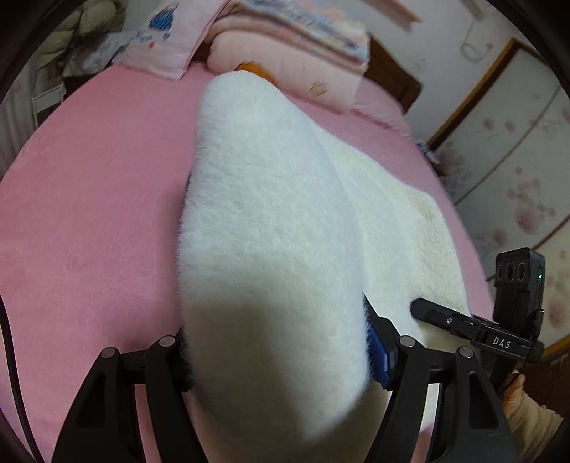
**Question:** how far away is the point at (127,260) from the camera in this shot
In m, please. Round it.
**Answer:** 0.26 meters.

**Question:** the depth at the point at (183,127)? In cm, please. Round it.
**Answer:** 44 centimeters.

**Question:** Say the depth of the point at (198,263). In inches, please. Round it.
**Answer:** 3 inches.

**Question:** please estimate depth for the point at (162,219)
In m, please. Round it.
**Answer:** 0.31 meters.

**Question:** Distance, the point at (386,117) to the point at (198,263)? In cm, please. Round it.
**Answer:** 141 centimeters.

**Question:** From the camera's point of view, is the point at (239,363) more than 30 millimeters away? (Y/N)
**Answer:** Y.

